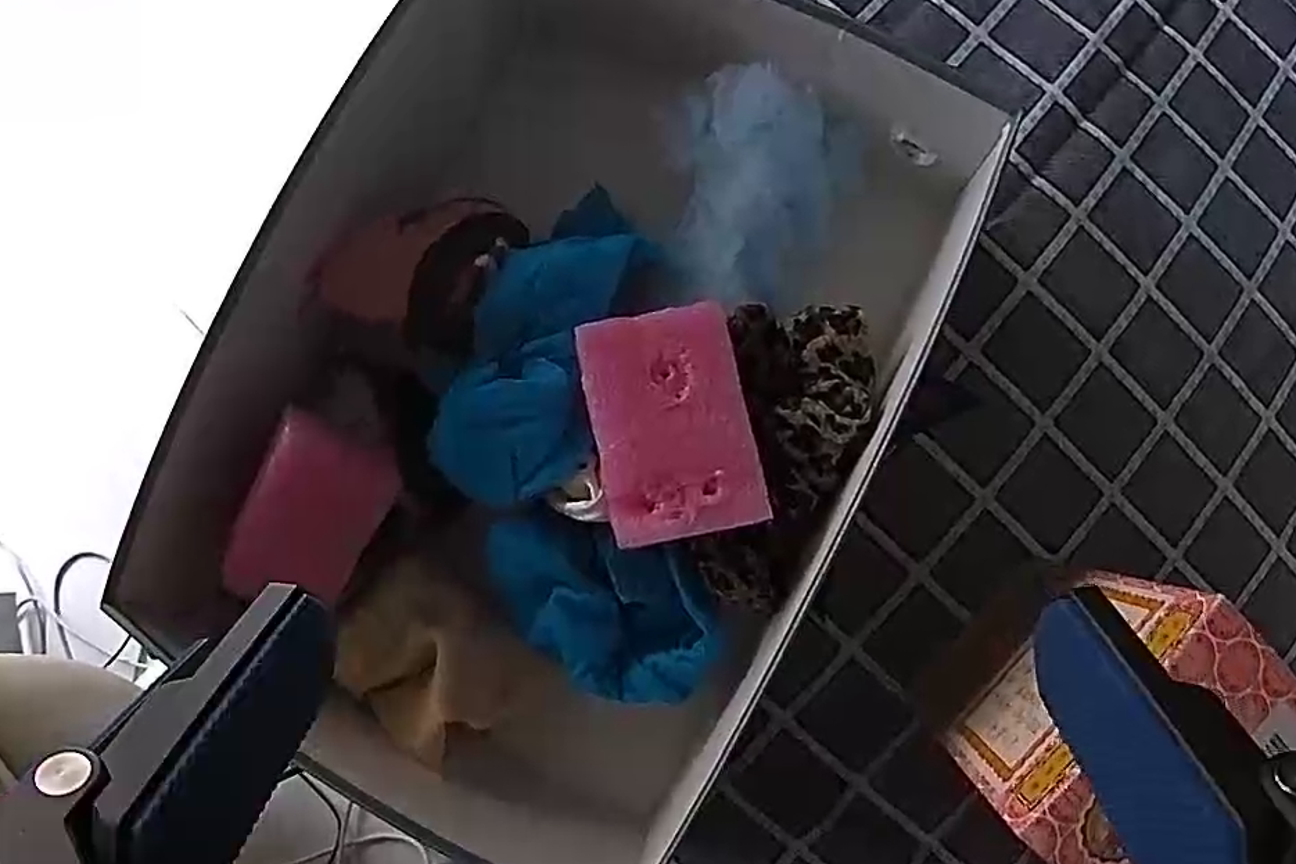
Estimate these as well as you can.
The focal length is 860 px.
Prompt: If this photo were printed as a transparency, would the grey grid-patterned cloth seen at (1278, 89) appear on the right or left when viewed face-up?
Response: right

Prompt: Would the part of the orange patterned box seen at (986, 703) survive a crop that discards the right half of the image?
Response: no

